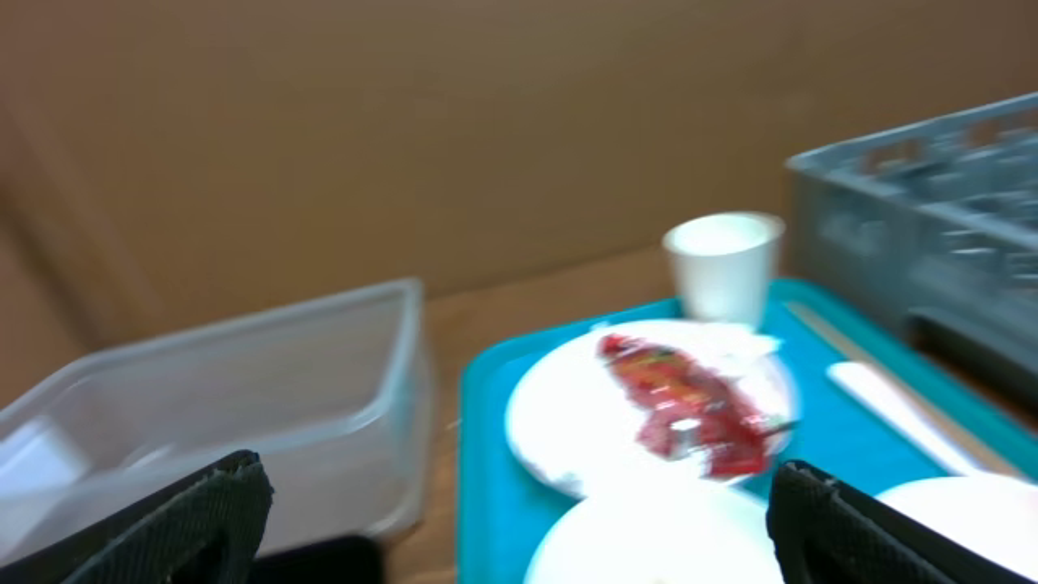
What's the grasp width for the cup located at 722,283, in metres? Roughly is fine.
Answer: 0.08
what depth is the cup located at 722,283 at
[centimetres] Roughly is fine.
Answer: 39
